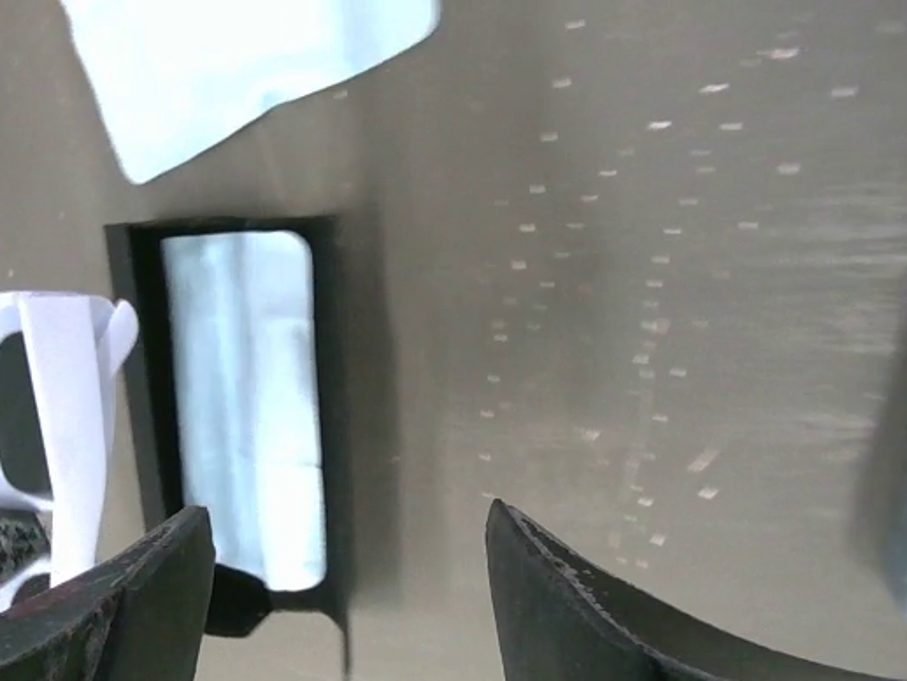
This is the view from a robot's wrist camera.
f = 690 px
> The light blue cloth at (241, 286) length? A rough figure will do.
Roughly 0.14 meters.
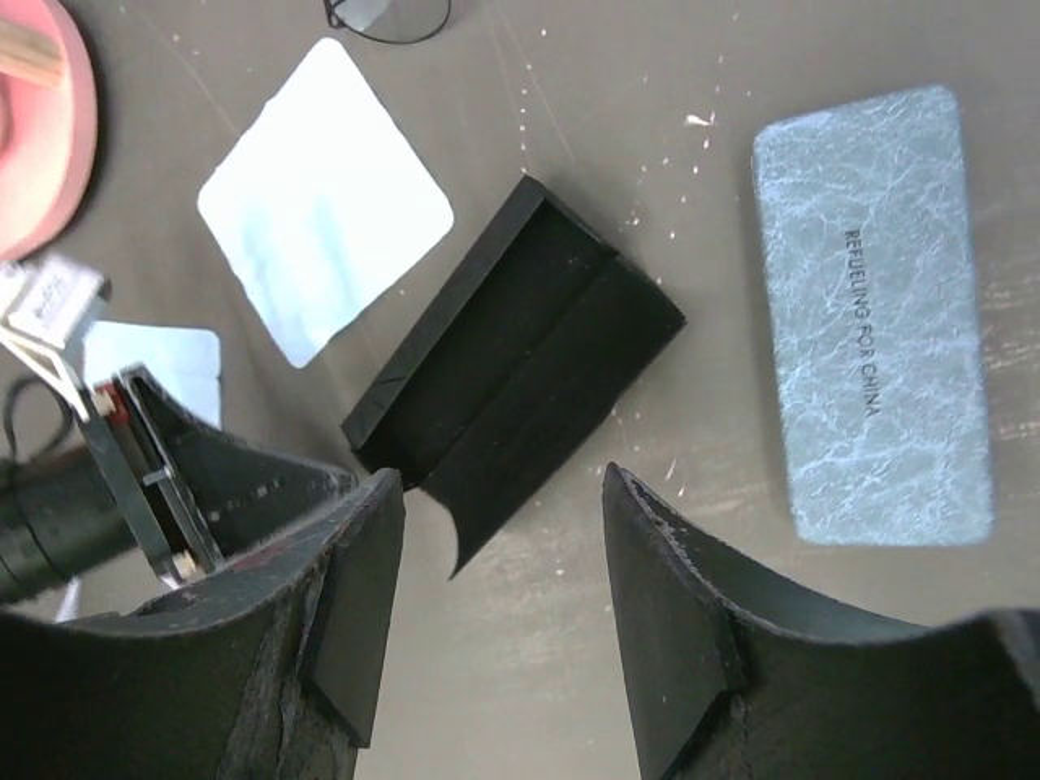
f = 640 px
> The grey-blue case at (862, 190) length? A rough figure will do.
Roughly 0.16 meters.
